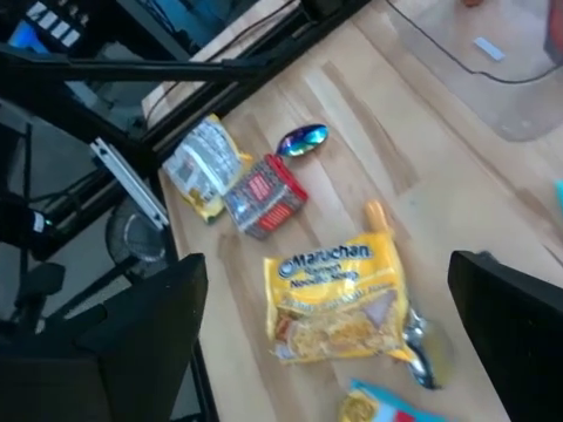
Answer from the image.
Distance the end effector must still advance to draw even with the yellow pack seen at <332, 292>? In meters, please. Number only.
0.213

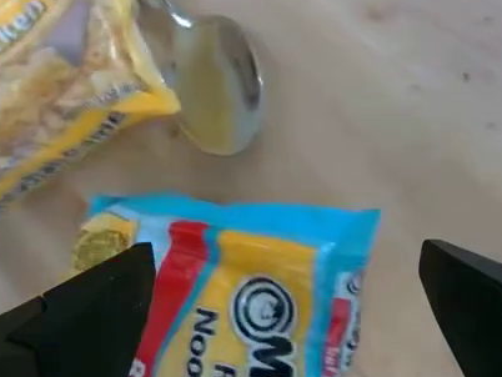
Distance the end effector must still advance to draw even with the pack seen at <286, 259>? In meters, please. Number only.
0.011

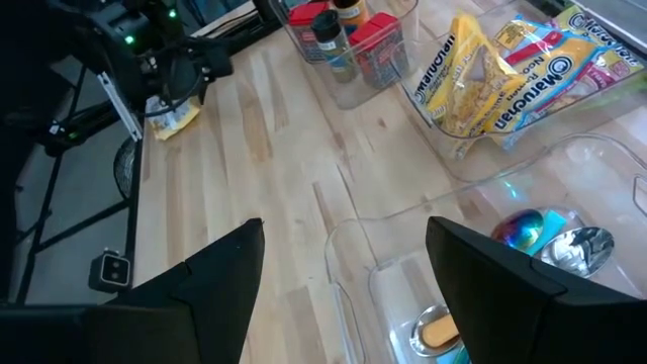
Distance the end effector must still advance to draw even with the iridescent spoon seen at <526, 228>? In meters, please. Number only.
0.195

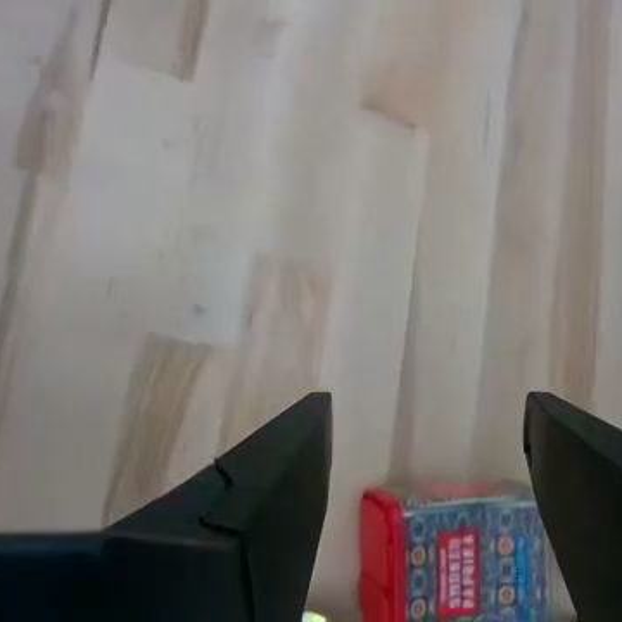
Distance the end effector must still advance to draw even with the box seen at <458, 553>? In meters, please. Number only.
0.104

